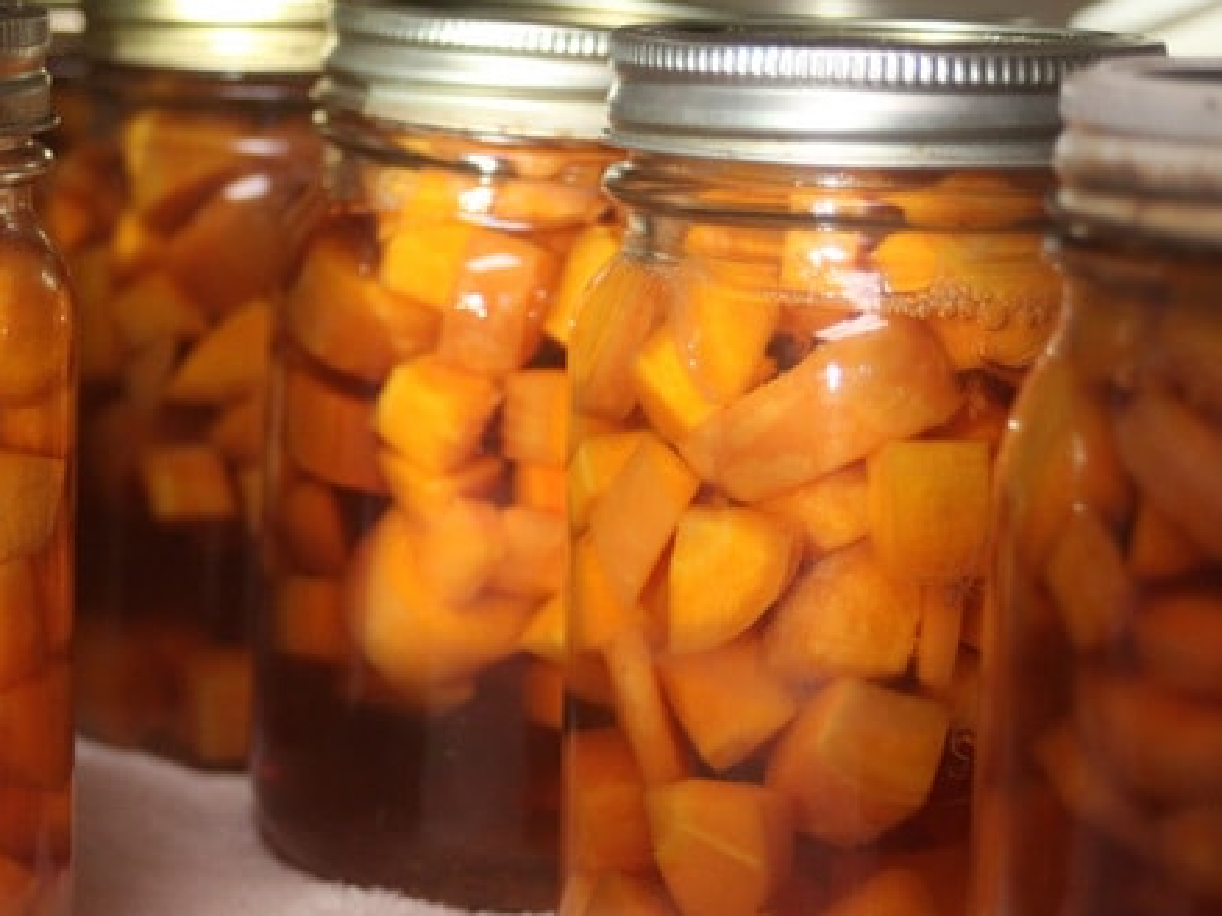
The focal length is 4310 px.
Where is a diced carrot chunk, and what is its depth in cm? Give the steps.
Location: (828, 410)
Endpoints: (697, 469), (942, 357)
Size in pixels = sqrt((942 - 697)**2 + (469 - 357)**2) = 269 px
Physical size ~ 4.2 cm
Distance from the camera = focal length * physical size / size in pixels = 4310 * 4.2 / 269 = 67.3 cm
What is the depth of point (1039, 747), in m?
0.63
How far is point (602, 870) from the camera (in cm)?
71.0
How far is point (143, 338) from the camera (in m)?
0.87
